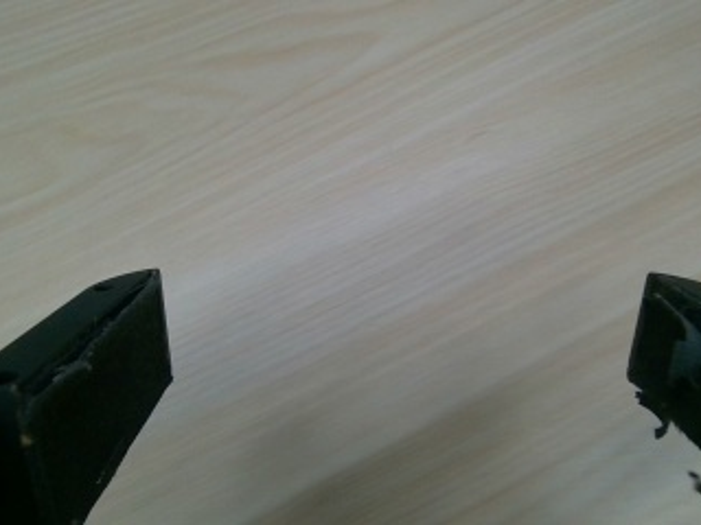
Q: Tell me: the spot at (x=272, y=232) or the spot at (x=29, y=90), which is nearer the camera? Reply in plain English.
A: The nearer one is the spot at (x=272, y=232).
Q: Tell me: the spot at (x=253, y=410) or the spot at (x=294, y=195), which is nearer the camera? Reply in plain English.
A: The nearer one is the spot at (x=253, y=410).
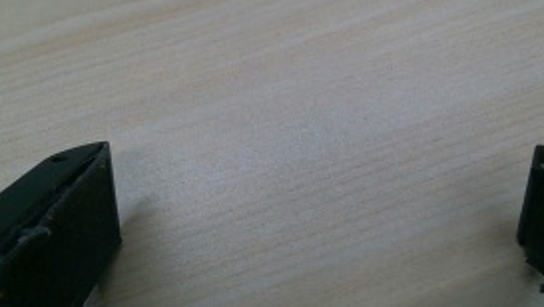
Q: Tell me: the spot at (x=16, y=20) or the spot at (x=463, y=234), which is nearer the camera? Reply in plain English.
A: The nearer one is the spot at (x=463, y=234).
